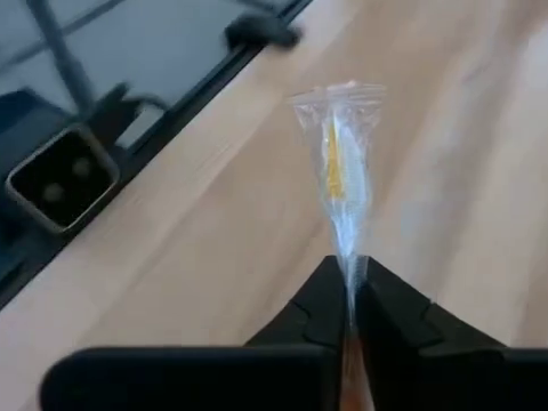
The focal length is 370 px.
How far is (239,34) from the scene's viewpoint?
29.7 centimetres

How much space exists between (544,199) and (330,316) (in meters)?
0.20

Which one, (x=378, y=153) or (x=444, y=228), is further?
(x=378, y=153)

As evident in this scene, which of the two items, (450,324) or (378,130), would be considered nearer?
(450,324)

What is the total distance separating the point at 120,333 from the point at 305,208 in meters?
0.11

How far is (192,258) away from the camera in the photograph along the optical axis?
0.19 m

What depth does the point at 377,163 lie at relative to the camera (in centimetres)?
22.0

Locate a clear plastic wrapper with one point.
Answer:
(341,171)

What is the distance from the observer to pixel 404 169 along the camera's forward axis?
8.50 inches

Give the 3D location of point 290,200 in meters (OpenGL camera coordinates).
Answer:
(0.010, 0.003, -0.210)

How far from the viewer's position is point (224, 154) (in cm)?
23.2

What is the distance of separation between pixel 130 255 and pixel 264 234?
6.9cm

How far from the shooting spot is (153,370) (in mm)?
36

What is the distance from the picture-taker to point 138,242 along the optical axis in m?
0.20

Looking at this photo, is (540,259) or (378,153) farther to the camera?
(378,153)

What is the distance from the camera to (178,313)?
0.586 feet

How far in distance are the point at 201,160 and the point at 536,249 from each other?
0.20 m

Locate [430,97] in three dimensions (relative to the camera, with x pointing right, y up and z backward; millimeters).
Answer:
(110, 76, -249)
